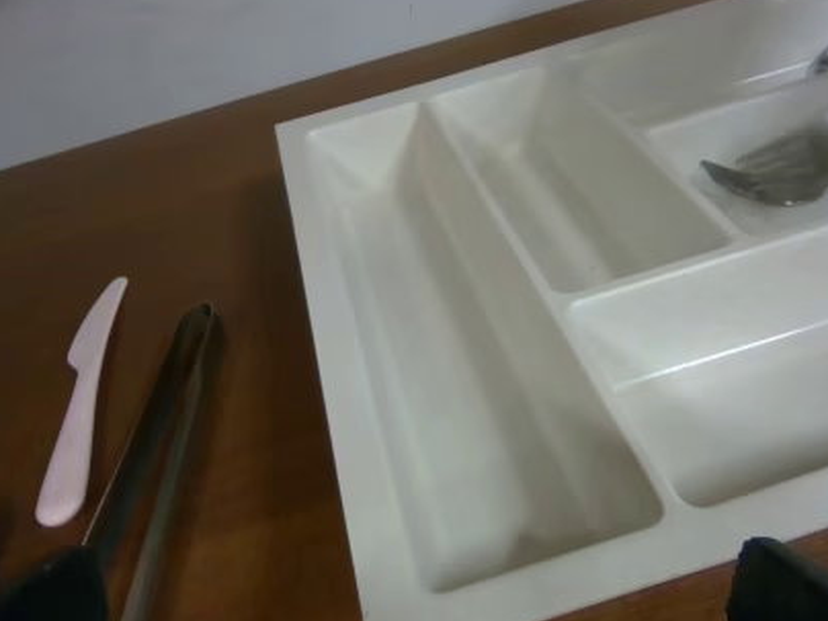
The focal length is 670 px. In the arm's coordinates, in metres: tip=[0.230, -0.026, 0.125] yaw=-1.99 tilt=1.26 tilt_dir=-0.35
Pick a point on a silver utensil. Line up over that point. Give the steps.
Silver utensil: pixel (781, 189)
Where the gripper would land: below the image
Gap right in the image ~ 0.166 m
Gap up in the image ~ 0.260 m
Image right, in the arm's axes = (cos(yaw), sin(yaw)) = (cos(-1.99), sin(-1.99)) = (-0.407, -0.913)
Image up, in the arm's axes = (-sin(yaw), cos(yaw)) = (0.913, -0.407)
Move = gap right * image right + gap up * image up = 0.166 * (-0.407, -0.913) + 0.260 * (0.913, -0.407) = (0.170, -0.257) m
Target = tip + move = (0.230, -0.026) + (0.170, -0.257) = (0.400, -0.283) m
Distance to move = sqrt(0.170**2 + (-0.257)**2) = 0.308 m
Lined up to begin with (within 0.02 m)? 0.308 >= 0.02, so no
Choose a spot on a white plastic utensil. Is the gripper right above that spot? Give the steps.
White plastic utensil: pixel (62, 492)
Where the gripper would land: below the image
Gap right in the image ~ -0.188 m
Gap up in the image ~ 0.118 m
Image right, in the arm's axes = (cos(yaw), sin(yaw)) = (cos(-1.99), sin(-1.99)) = (-0.407, -0.913)
Image up, in the arm's axes = (-sin(yaw), cos(yaw)) = (0.913, -0.407)
Move = gap right * image right + gap up * image up = -0.188 * (-0.407, -0.913) + 0.118 * (0.913, -0.407) = (0.184, 0.124) m
Target = tip + move = (0.230, -0.026) + (0.184, 0.124) = (0.414, 0.098) m
Distance to move = sqrt(0.184**2 + 0.124**2) = 0.222 m
Lined up (within 0.02 m)? 0.222 >= 0.02, so no
